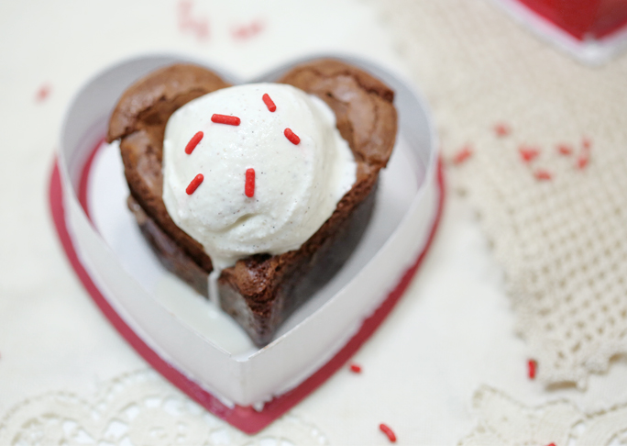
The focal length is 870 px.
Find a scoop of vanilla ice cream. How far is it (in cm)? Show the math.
Location: (271, 161)
Edges: (163, 199), (345, 142)
Apparent size = √((345 − 163)² + (199 − 142)²) = 191 px
Physical size ≈ 4.5 cm
Depth = focal length × physical size / apparent size = 870 × 4.5 / 191 = 20.5 cm
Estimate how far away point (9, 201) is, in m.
0.255
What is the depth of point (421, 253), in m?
0.245
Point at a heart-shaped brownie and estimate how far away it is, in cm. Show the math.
Location: (261, 272)
Edges: (129, 186), (374, 186)
Apparent size = 374 − 129 = 245 px
Physical size ≈ 6.2 cm
Depth = focal length × physical size / apparent size = 870 × 6.2 / 245 = 22.0 cm
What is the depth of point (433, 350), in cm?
23.3
